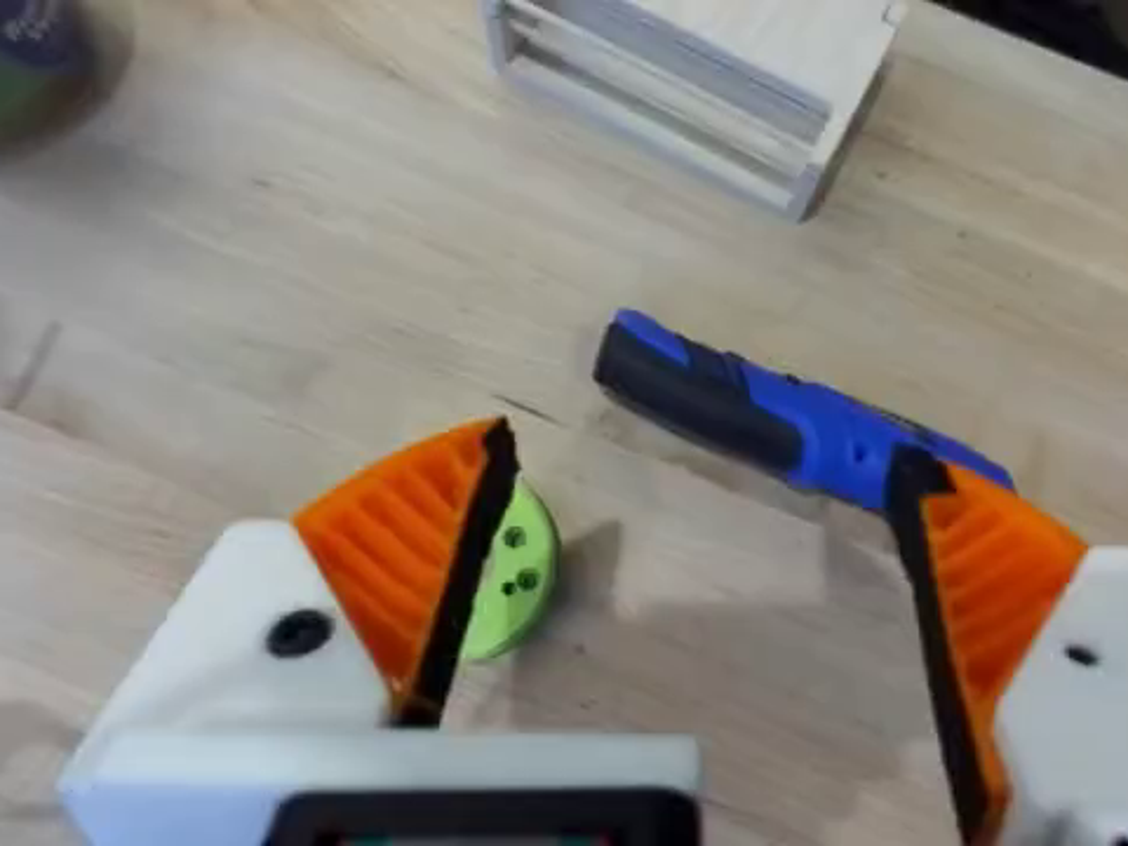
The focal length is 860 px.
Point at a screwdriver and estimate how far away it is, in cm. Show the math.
Location: (793, 424)
Opposite edges: (781, 479), (820, 383)
Apparent size = sqrt((820 - 781)^2 + (479 - 383)^2) = 104 px
Actual size ≈ 4.7 cm
Depth = focal length * actual size / apparent size = 860 * 4.7 / 104 = 38.9 cm
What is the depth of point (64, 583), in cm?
36.9
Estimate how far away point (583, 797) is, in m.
0.101
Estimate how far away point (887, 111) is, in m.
0.476
